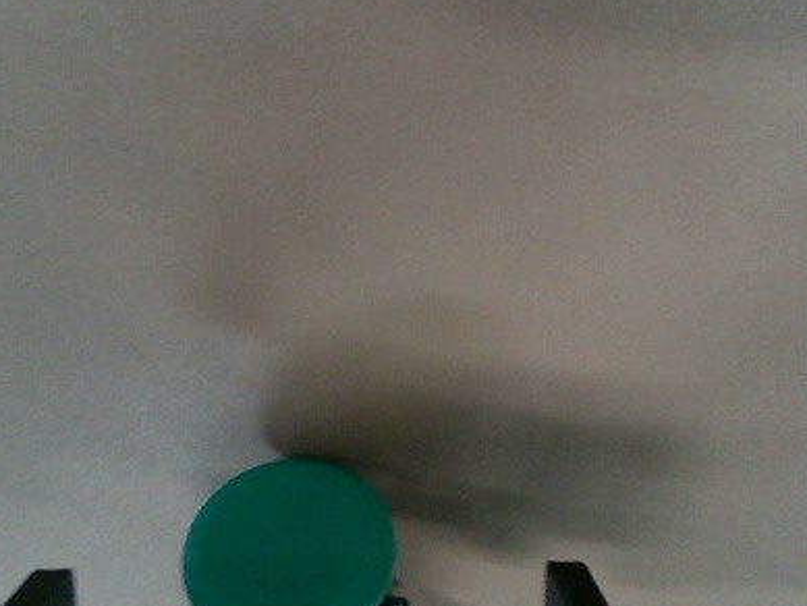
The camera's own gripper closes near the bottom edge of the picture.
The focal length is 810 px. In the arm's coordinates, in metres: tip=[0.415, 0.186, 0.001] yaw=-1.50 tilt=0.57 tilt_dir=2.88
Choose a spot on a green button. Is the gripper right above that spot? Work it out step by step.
Green button: pixel (291, 546)
Where the gripper would land: (315, 585)
Error right in the picture: about 0.000 m
Error up in the picture: about 0.024 m
Picture right, in the arm's axes = (cos(yaw), sin(yaw)) = (cos(-1.50), sin(-1.50)) = (0.071, -0.997)
Picture up, in the arm's axes = (-sin(yaw), cos(yaw)) = (0.997, 0.071)
Move = error right * picture right + error up * picture up = 0.000 * (0.071, -0.997) + 0.024 * (0.997, 0.071) = (0.024, 0.002) m
New position = tip + move = (0.415, 0.186) + (0.024, 0.002) = (0.439, 0.188) m
Length of the move = sqrt(0.024^2 + 0.002^2) = 0.024 m
Lined up (within 0.02 m)? 0.024 >= 0.02, so no
